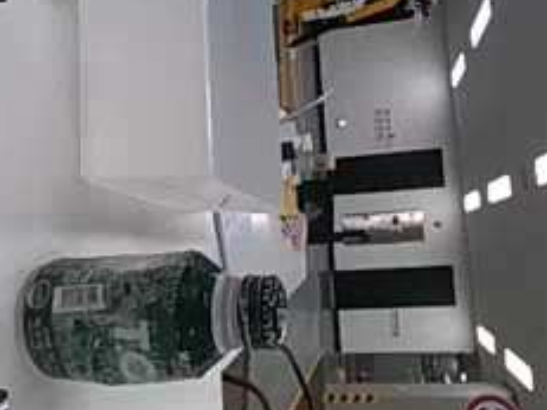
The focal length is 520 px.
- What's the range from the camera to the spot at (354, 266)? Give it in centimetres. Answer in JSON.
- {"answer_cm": 954.8}
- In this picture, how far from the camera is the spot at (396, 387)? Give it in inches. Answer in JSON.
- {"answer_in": 311.4}
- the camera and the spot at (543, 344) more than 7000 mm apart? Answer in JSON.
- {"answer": false}
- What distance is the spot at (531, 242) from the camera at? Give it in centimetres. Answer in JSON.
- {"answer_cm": 596.8}
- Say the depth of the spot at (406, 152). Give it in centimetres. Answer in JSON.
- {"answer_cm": 930.2}
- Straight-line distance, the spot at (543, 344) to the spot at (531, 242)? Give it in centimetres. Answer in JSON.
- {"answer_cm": 112.7}
